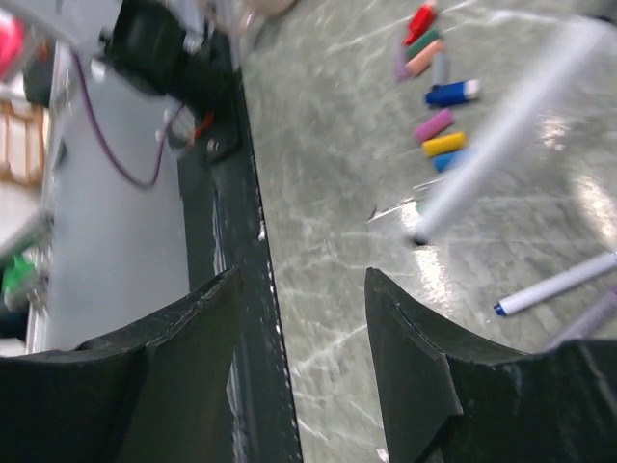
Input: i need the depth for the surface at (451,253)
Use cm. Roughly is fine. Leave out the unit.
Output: 27
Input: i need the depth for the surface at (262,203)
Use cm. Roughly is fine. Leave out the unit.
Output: 40
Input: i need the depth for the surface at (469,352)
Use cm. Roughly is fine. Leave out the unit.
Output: 7
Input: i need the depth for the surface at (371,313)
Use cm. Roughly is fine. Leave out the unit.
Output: 13
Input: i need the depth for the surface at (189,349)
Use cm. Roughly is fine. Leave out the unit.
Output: 9
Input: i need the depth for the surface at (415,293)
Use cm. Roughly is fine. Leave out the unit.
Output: 28
